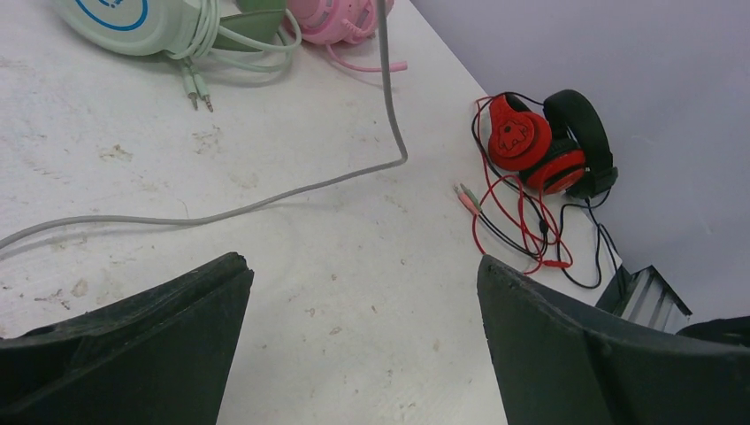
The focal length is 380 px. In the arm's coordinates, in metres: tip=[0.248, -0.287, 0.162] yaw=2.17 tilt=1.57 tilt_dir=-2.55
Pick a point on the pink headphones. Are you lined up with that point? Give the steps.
Pink headphones: at (334, 21)
Where the gripper would land if it went straight down: (248, 366)
Error right in the picture ≈ -0.001 m
Error up in the picture ≈ 0.363 m
Picture right, in the arm's axes = (cos(yaw), sin(yaw)) = (cos(2.17), sin(2.17)) = (-0.564, 0.826)
Picture up, in the arm's axes = (-sin(yaw), cos(yaw)) = (-0.826, -0.564)
Move = error right × picture right + error up × picture up = -0.001 × (-0.564, 0.826) + 0.363 × (-0.826, -0.564) = (-0.299, -0.206) m
Goal = tip + move = (0.248, -0.287) + (-0.299, -0.206) = (-0.051, -0.493) m
Distance to move = √((-0.299)² + (-0.206)²) = 0.363 m
Lined up (within 0.02 m)? 0.363 ≥ 0.02, so no
